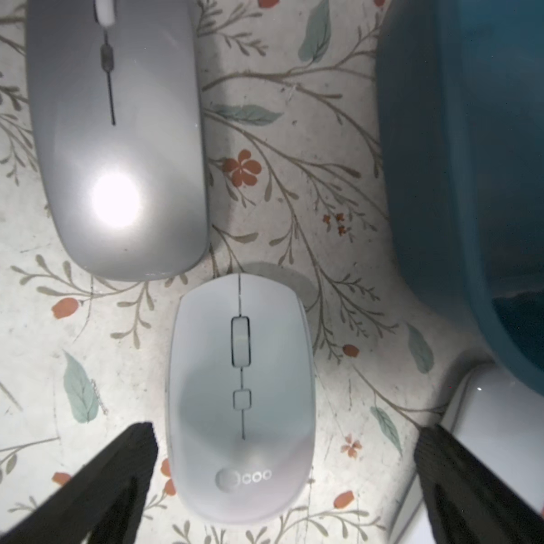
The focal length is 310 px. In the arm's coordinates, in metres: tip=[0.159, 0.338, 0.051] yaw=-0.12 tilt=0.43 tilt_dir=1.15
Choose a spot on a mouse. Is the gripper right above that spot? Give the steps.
Mouse: pixel (240, 382)
Spot straight below the gripper: (289, 419)
Gap right in the picture ~ -0.018 m
Gap up in the picture ~ 0.012 m
Picture right, in the arm's axes = (cos(yaw), sin(yaw)) = (cos(-0.12), sin(-0.12)) = (0.993, -0.120)
Picture up, in the arm's axes = (-sin(yaw), cos(yaw)) = (0.120, 0.993)
Move = gap right * picture right + gap up * picture up = -0.018 * (0.993, -0.120) + 0.012 * (0.120, 0.993) = (-0.016, 0.014) m
Goal = tip + move = (0.159, 0.338) + (-0.016, 0.014) = (0.143, 0.352) m
Distance to move = sqrt((-0.016)**2 + 0.014**2) = 0.021 m
Lined up (within 0.02 m)? 0.021 >= 0.02, so no
